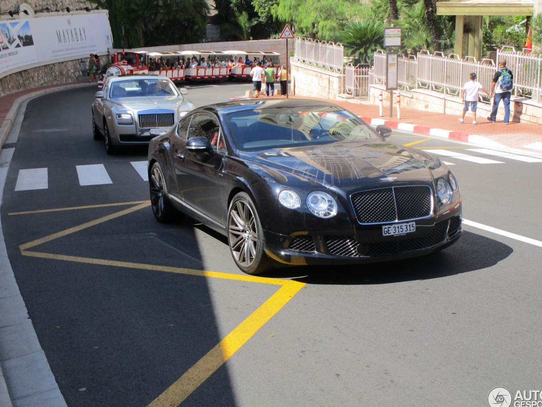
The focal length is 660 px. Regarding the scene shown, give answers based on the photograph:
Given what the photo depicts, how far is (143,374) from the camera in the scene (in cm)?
430

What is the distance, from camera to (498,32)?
35307 mm

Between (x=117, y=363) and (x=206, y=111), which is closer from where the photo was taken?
(x=117, y=363)

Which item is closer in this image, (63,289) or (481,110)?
(63,289)

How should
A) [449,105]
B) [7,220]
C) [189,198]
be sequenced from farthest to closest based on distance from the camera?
1. [449,105]
2. [7,220]
3. [189,198]

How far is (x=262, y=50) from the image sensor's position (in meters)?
62.8

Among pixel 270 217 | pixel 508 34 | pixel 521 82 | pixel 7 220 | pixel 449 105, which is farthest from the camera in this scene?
pixel 508 34

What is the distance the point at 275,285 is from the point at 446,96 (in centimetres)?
1790

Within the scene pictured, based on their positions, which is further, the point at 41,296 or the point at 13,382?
the point at 41,296

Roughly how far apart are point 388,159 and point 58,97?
107ft

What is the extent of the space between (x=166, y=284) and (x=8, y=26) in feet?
123

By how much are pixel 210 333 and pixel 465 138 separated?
44.2 ft

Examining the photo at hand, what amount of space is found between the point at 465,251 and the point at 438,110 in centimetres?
1679

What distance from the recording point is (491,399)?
3.73 meters

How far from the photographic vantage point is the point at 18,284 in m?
6.35

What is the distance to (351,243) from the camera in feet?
18.3

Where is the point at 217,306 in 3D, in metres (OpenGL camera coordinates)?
(-0.44, -0.85, -5.47)

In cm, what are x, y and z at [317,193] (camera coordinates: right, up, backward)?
(40, 9, -562)

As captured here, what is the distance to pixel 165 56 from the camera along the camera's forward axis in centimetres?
4721

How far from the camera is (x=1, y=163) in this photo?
15321 millimetres

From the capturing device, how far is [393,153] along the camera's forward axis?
6.48m

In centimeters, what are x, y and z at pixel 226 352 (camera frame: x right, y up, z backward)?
(-31, -103, -455)

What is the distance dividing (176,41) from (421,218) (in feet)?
196
